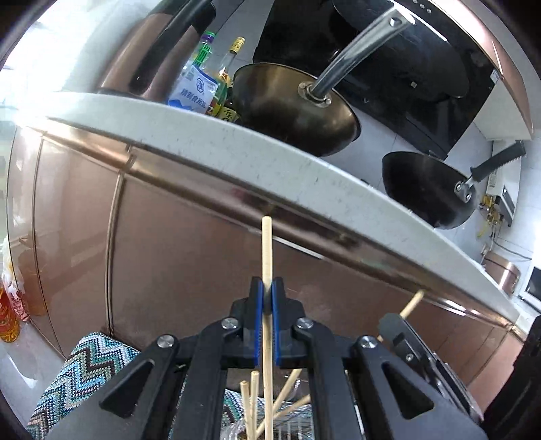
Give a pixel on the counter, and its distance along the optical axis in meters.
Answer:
[236, 149], 0.171 meters

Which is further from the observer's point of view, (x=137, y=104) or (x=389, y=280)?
(x=389, y=280)

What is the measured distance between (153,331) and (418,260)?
1.160ft

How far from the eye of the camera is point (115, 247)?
20.4 cm

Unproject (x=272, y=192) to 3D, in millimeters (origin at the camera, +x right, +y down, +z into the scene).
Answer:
(4, -31, 180)

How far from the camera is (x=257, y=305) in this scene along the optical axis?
93 mm

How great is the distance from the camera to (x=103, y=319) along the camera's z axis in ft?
0.776

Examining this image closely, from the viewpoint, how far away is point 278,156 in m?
0.171

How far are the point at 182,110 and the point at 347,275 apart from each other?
0.765 ft

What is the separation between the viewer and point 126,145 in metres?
0.176

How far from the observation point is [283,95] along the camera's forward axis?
1.065 feet

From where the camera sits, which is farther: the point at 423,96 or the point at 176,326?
the point at 423,96

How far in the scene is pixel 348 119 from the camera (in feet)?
1.141

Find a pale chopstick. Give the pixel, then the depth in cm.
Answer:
[266,250], 11.8 cm

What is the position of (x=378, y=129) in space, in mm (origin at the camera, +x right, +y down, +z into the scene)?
(447, -396, 686)

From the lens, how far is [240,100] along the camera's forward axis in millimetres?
379

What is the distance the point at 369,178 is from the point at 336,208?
67.5cm

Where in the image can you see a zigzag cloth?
(84, 369)

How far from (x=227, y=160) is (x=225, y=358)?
15.4cm

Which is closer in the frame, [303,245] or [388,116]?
[303,245]
